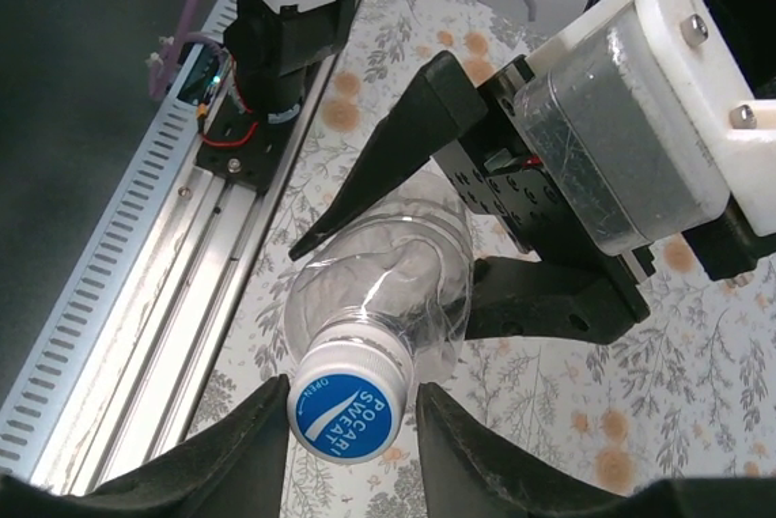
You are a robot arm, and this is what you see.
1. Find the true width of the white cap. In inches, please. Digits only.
1.1
